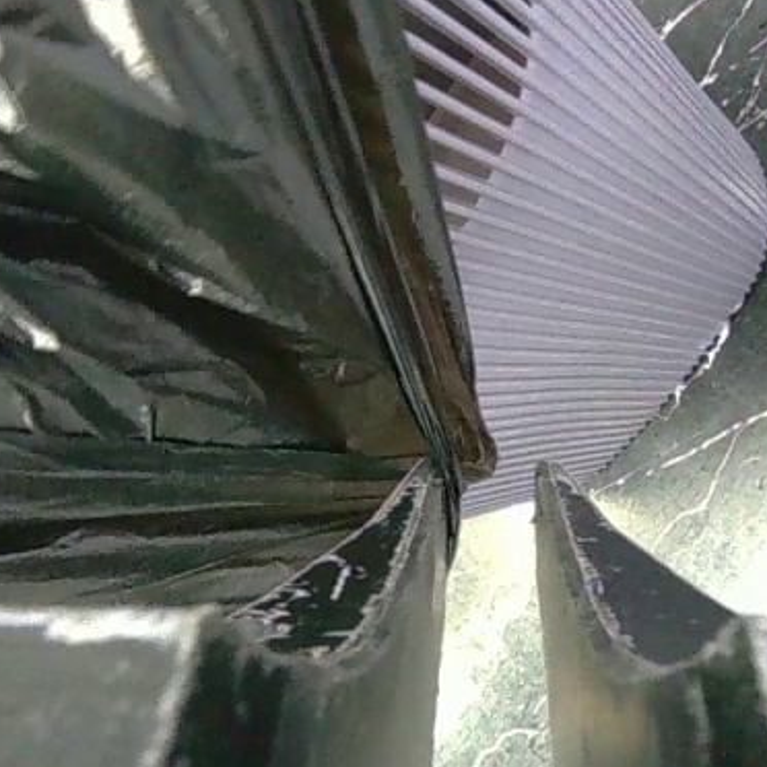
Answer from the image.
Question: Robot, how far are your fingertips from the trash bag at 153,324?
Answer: 6.5 cm

